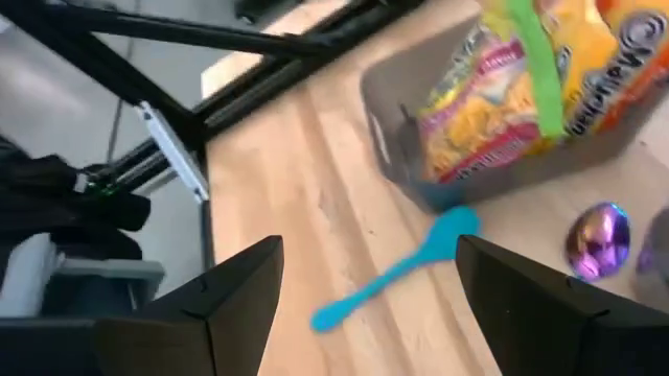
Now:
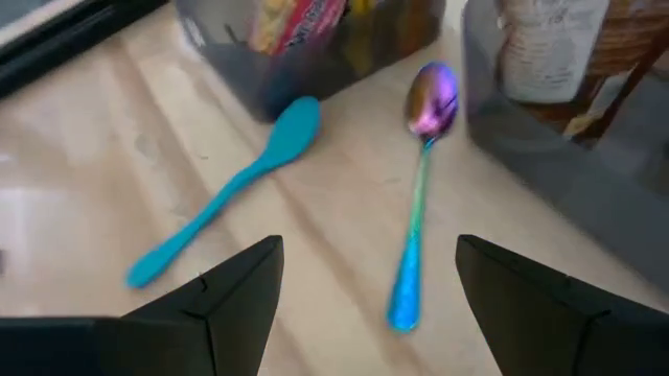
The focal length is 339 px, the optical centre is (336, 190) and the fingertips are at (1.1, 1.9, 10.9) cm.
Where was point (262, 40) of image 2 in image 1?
[437, 157]
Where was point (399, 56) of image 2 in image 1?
[570, 173]
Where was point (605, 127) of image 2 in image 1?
out of view
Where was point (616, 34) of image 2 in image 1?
out of view
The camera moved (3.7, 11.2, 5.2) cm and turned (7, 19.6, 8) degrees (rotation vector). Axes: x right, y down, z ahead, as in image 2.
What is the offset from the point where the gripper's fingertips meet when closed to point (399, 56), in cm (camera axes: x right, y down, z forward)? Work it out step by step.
Match in image 1: (570, 173)
Lens distortion: small
With the camera's turn undone = (570, 173) rotated by (-7, -19.6, -8) degrees = (426, 194)
Parallax in y = 194 - 56 = 138 px
Pixels from centre = 194 - 190 = 4 px
Depth = (focal length * move down - pixels from centre * move ahead) / parallax = (339 * 11.2 - 4 * 5.2) / 138 = (3796.8 - 20.8) / 138 = 3776 / 138 = 27.4 cm
Right of the camera = (x - centre x) * depth / focal length = (399 - 336) * 27.4 / 339 = 5.1 cm
Down from the camera = (y - centre y) * depth / focal length = (56 - 190) * 27.4 / 339 = -10.8 cm
From the fingertips = (right, down, depth) - fingertips = (5.1, -10.8, 27.4) - (1.1, 1.9, 10.9) = (4.0, -12.7, 16.5) cm
Between the fingers? no
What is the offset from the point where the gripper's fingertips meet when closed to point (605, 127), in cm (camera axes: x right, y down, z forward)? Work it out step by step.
Match in image 1: out of view, so can't triangulate
Estimated depth ~ 18.8 cm
Right of the camera ~ 15.1 cm
Down from the camera ~ -3.5 cm
From the fingertips = (right, down, depth) - fingertips = (15.1, -3.5, 18.8) - (1.1, 1.9, 10.9) = (14.0, -5.4, 7.9) cm
Between the fingers? no
